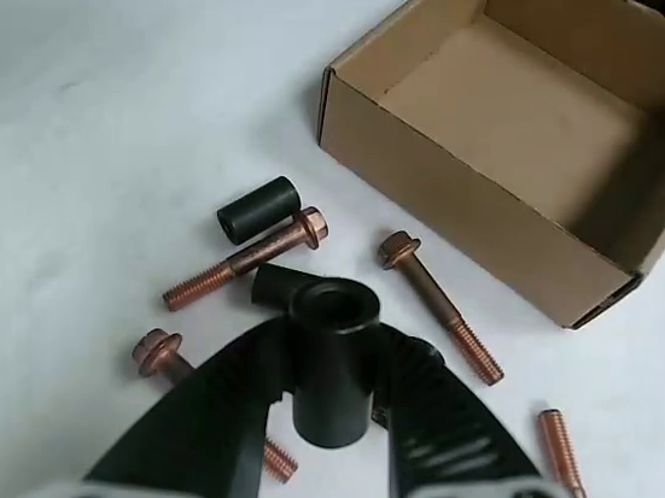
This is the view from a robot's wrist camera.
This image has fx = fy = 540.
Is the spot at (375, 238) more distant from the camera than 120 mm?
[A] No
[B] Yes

B

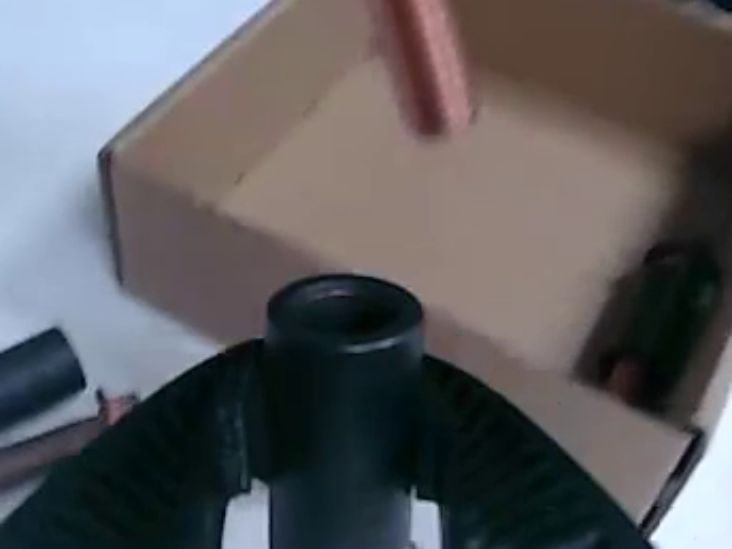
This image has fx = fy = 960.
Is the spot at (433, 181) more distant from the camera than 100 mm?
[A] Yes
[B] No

A

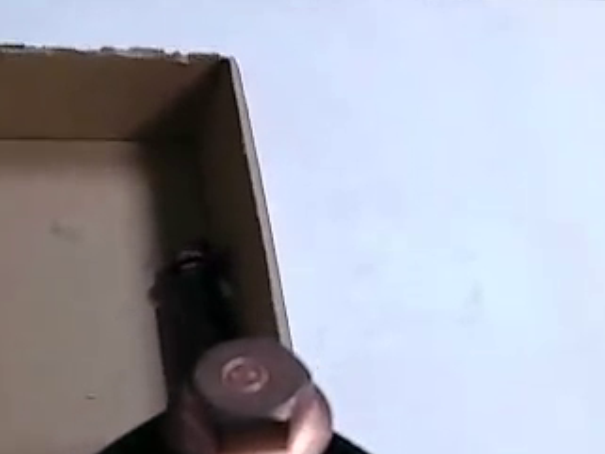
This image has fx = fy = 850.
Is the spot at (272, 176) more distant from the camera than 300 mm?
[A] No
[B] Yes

B

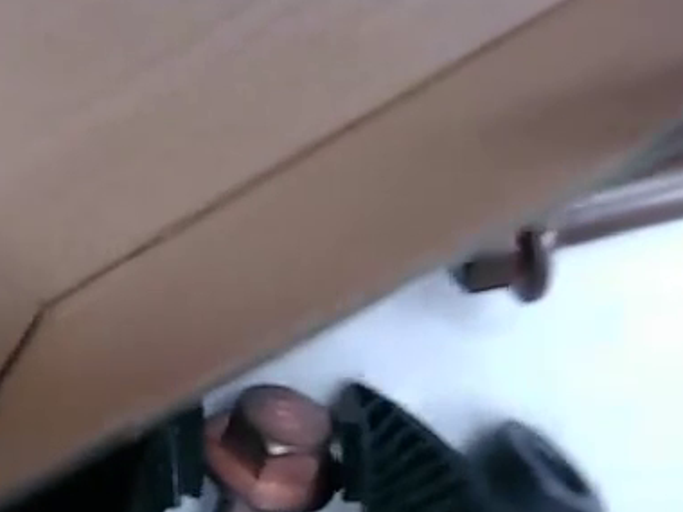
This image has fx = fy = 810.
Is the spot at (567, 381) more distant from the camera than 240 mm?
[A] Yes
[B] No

B

